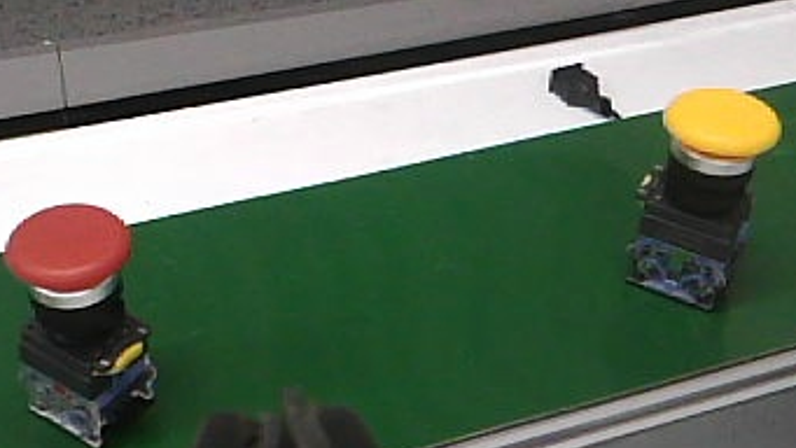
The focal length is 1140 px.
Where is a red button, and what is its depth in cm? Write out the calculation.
Location: (66, 250)
Edge pixels: (3, 257), (130, 239)
Apparent span = √((130 - 3)² + (257 - 239)²) = 128 px
Actual span ≈ 3.9 cm
Distance = focal length × actual span / apparent span = 1140 × 3.9 / 128 = 34.7 cm
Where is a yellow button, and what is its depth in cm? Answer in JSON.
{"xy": [715, 122], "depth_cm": 39.7}
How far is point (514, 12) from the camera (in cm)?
70.9
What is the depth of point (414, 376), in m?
0.409
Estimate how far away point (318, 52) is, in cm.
68.4
